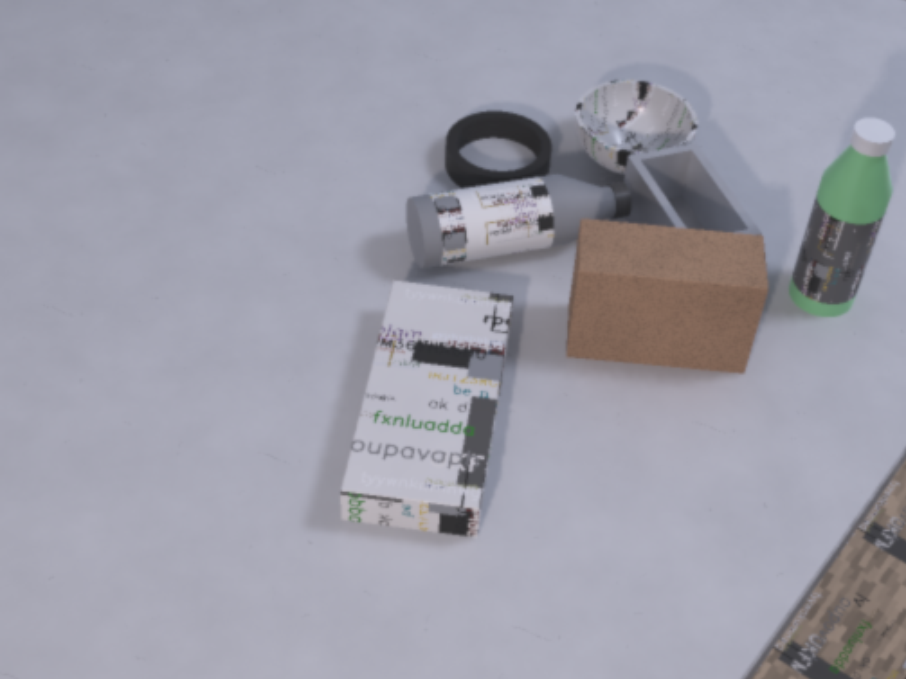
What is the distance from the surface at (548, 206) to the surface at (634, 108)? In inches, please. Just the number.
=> 8
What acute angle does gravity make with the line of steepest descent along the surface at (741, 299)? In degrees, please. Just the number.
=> 0
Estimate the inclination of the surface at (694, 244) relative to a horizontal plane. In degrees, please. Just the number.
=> 0
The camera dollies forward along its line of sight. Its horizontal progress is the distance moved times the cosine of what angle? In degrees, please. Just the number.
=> 46
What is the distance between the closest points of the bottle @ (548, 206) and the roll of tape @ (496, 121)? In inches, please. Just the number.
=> 1
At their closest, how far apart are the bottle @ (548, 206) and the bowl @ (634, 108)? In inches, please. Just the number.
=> 1
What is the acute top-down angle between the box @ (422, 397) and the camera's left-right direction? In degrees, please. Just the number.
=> 82
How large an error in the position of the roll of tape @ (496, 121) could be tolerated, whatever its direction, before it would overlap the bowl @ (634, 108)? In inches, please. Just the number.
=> 1
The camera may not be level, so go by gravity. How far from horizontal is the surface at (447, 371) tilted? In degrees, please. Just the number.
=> 0
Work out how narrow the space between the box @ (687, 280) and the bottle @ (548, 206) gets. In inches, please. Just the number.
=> 2
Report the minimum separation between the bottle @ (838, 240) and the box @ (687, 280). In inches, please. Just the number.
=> 2
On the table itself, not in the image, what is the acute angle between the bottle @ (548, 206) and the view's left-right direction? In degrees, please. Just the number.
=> 16
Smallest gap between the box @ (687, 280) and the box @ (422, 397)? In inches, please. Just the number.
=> 2
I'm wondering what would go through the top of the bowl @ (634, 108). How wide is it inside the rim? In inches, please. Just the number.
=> 4
